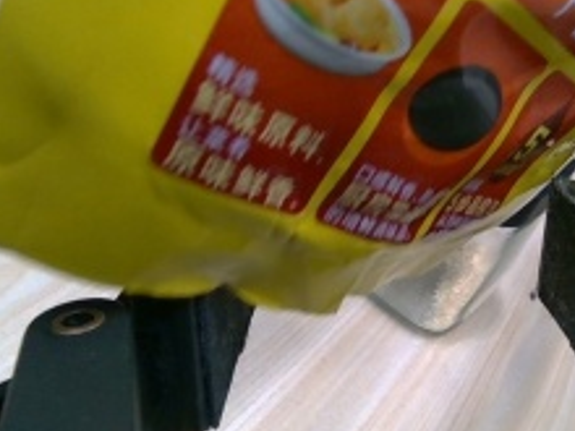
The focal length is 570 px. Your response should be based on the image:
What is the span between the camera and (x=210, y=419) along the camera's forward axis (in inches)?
3.38

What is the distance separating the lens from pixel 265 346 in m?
0.22

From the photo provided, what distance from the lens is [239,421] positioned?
0.627 ft

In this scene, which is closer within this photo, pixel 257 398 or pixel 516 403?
pixel 257 398

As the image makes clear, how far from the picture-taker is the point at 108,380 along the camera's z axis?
6.5 centimetres

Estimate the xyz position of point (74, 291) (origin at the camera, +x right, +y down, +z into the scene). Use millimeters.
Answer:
(-76, 28, 216)

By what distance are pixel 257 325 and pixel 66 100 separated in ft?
0.55

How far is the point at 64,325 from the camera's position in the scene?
0.07m

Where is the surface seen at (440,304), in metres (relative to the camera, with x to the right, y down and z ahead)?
(0.064, 0.037, 0.231)

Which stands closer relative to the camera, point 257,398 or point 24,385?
point 24,385

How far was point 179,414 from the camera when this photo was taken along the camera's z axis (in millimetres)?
84

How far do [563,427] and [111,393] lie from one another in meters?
0.22

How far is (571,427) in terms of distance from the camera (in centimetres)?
22.3

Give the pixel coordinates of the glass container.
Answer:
[450,286]

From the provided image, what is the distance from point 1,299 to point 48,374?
157 mm

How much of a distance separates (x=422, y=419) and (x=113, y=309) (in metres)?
0.16

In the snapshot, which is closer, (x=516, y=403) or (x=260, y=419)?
(x=260, y=419)

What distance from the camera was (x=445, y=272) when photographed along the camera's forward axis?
8.83 inches
